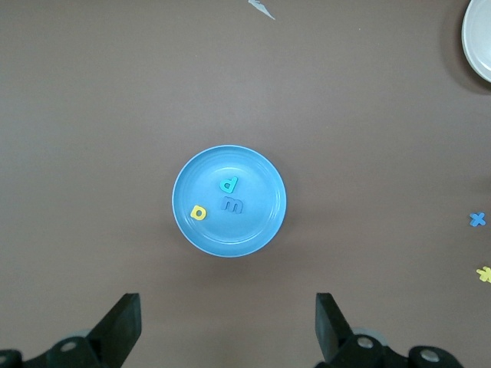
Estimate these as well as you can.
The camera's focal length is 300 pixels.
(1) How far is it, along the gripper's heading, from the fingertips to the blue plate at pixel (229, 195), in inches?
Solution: 14.6 inches
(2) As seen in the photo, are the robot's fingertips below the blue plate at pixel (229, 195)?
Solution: yes
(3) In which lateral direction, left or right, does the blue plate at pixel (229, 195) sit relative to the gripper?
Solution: left
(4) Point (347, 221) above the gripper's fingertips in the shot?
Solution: yes
